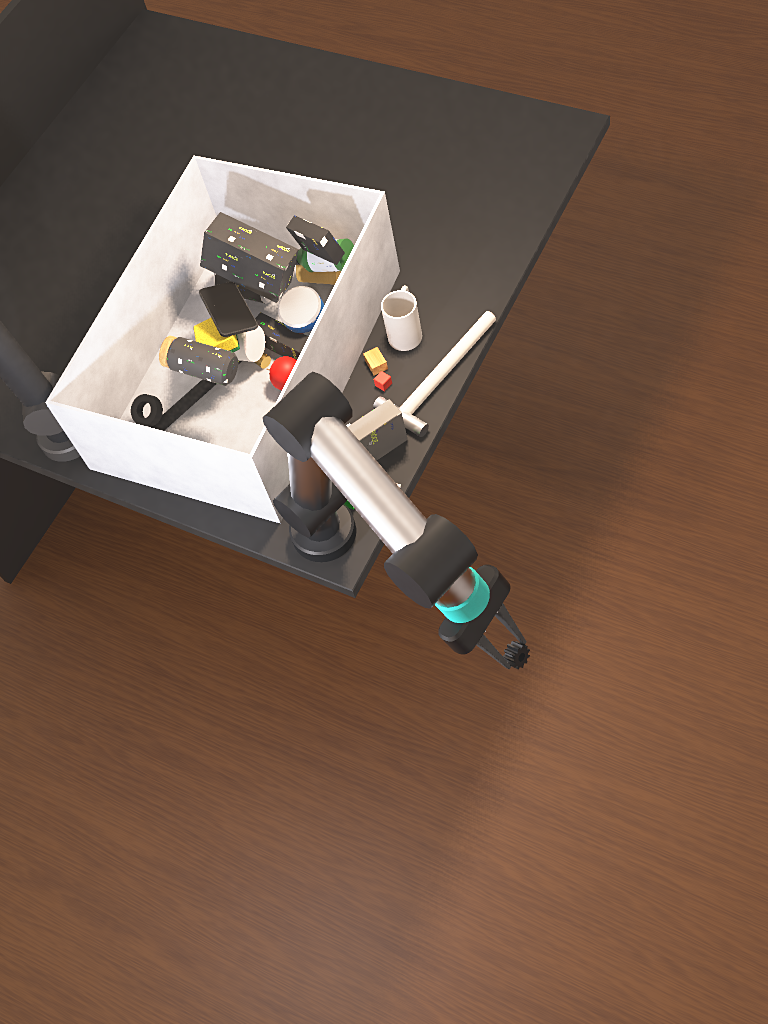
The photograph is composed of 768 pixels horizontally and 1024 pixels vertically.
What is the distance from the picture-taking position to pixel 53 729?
3000 millimetres

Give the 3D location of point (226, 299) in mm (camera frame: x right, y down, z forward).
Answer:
(-291, -393, 2245)

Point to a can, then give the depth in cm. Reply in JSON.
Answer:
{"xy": [300, 309], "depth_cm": 228.0}

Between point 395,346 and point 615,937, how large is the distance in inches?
52.52

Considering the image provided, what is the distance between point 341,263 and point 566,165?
557 mm

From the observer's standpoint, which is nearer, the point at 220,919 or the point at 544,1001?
the point at 544,1001

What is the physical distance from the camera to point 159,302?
2353 millimetres

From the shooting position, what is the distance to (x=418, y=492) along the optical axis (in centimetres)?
319.0

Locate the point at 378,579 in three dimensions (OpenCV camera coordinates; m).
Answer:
(-0.014, 0.171, 3.080)

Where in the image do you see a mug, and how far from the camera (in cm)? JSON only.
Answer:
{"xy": [401, 319], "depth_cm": 223.4}

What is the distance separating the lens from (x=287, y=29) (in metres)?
4.181

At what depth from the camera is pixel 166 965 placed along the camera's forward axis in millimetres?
2680

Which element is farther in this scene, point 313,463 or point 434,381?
point 434,381

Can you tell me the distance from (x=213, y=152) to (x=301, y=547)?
3.427 feet

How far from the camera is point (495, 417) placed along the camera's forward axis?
3273mm

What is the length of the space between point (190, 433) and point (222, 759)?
961 mm

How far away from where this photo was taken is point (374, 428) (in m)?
2.129

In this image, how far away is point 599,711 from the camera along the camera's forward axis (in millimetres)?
2828

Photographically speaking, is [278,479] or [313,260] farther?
[313,260]
